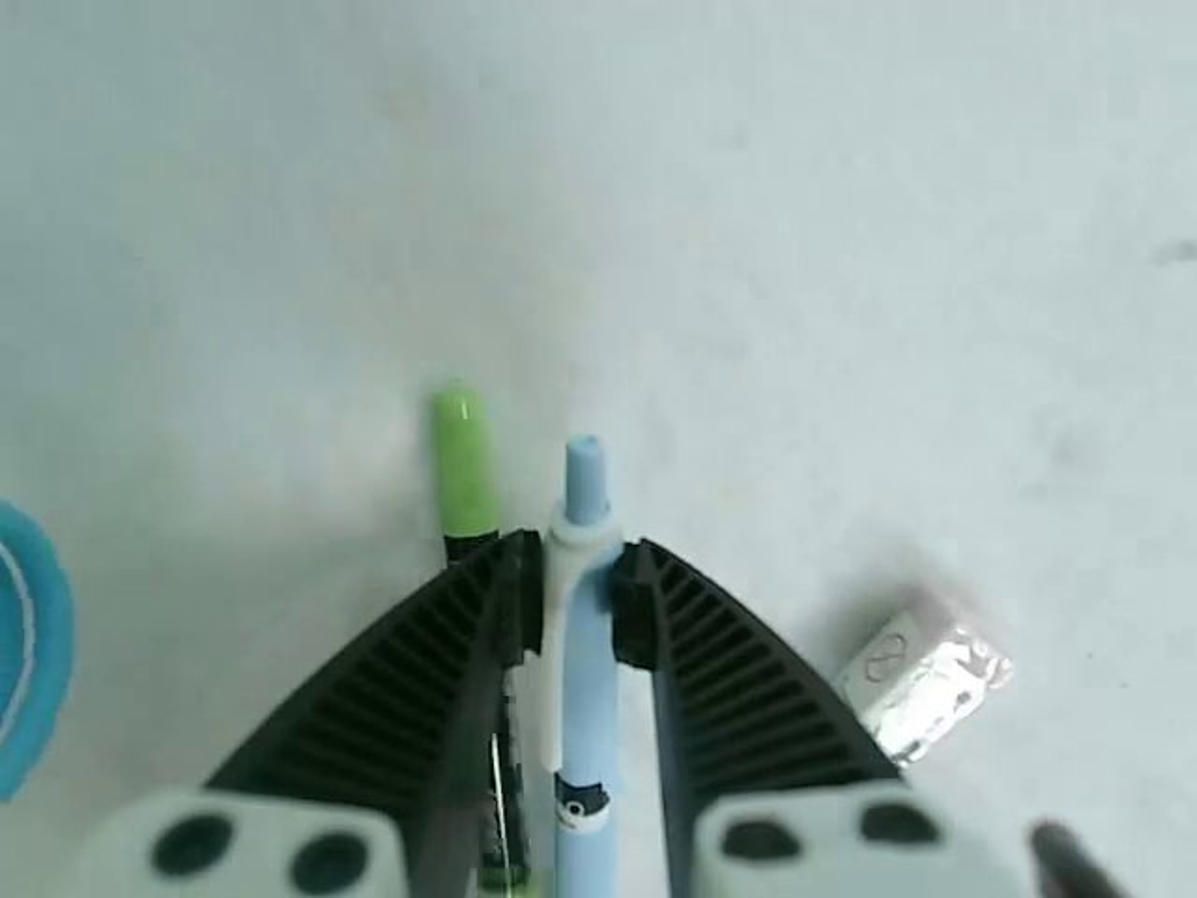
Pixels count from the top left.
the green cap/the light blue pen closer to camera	The light blue pen.
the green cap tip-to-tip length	30 mm.
